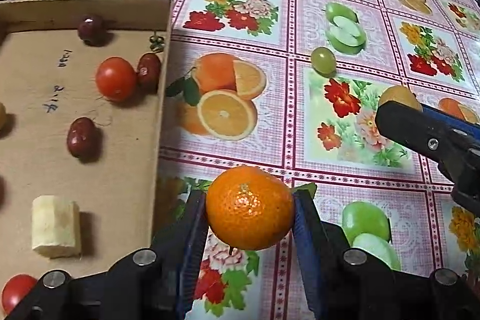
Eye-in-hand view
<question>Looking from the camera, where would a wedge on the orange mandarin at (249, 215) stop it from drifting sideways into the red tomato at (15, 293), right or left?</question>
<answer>left</answer>
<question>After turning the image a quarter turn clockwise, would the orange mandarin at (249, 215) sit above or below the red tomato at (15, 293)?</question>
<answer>below</answer>
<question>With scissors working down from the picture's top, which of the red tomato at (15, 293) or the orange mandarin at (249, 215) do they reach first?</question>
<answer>the orange mandarin</answer>
